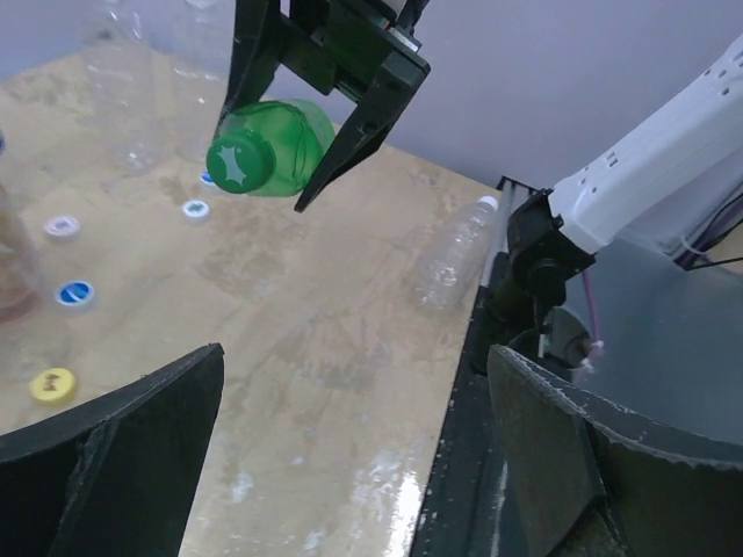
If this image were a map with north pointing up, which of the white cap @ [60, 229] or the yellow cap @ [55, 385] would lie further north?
the white cap
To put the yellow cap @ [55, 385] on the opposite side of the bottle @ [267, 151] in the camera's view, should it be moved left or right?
right
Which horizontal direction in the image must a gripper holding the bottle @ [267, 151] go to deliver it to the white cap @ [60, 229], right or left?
left
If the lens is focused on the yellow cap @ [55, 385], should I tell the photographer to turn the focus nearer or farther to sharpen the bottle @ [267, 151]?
nearer
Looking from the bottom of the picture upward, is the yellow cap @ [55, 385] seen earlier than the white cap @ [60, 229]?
yes
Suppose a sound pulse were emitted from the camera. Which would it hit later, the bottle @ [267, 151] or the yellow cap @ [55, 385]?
the yellow cap
